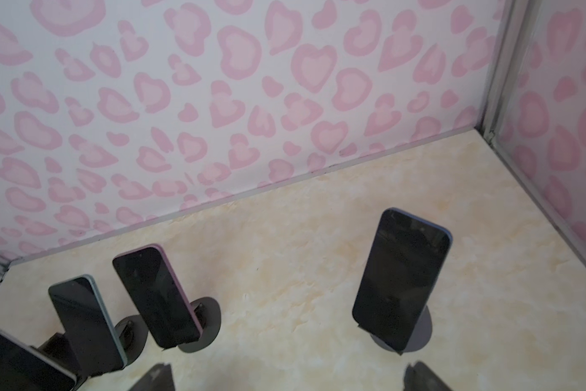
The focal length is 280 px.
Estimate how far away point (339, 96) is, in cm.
50.1
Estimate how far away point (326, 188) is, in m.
0.555
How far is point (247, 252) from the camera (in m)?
0.522
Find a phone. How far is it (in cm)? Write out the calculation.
Position in the image: (400, 280)
Endpoints: (364, 271), (431, 291)
Apparent size = √((431 - 364)² + (291 - 271)²) = 70 px
Physical size ≈ 7.2 cm
Depth = focal length × physical size / apparent size = 280 × 7.2 / 70 = 28.8 cm
